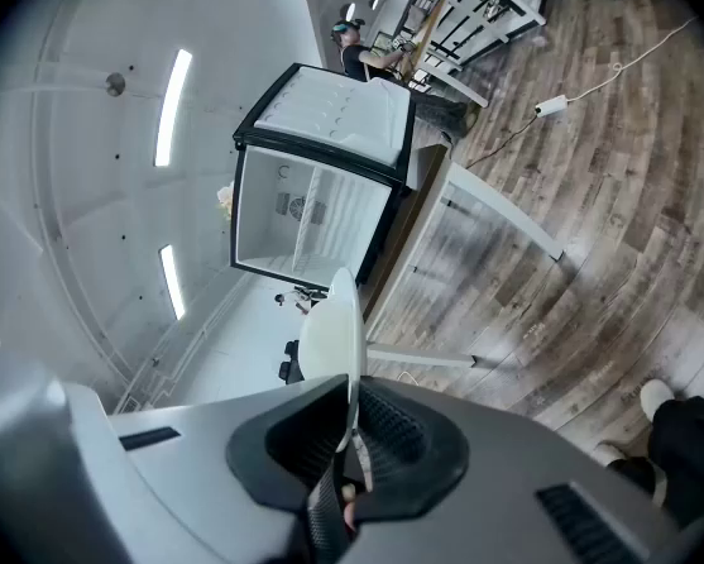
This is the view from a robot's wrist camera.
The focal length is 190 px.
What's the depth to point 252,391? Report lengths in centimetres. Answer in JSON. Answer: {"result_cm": 320.8}
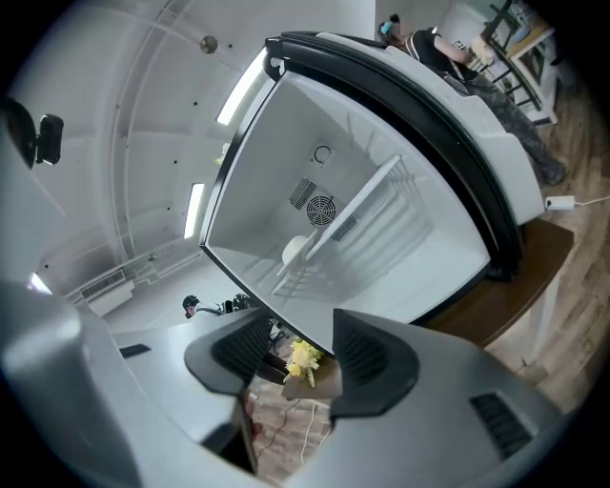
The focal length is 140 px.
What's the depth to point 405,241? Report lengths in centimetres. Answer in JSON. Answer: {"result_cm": 34.7}
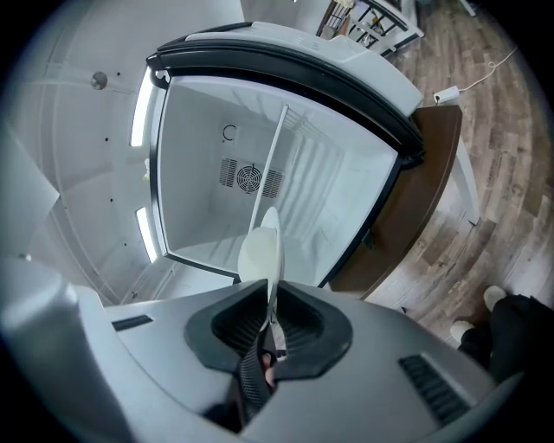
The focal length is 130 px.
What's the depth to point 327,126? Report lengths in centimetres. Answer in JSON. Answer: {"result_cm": 20.3}
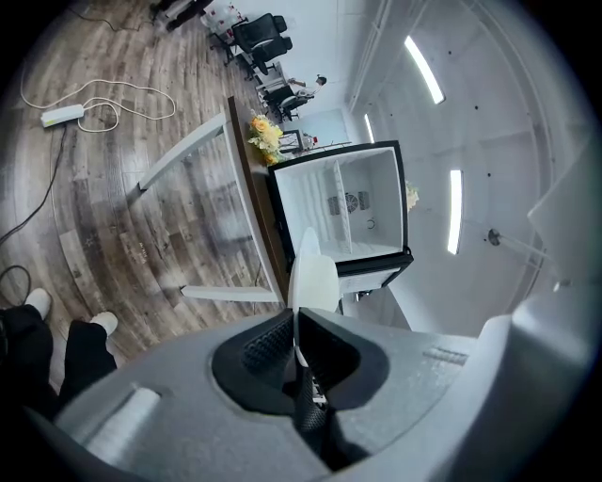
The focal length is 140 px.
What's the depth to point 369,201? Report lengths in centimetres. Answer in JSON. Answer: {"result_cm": 63.0}
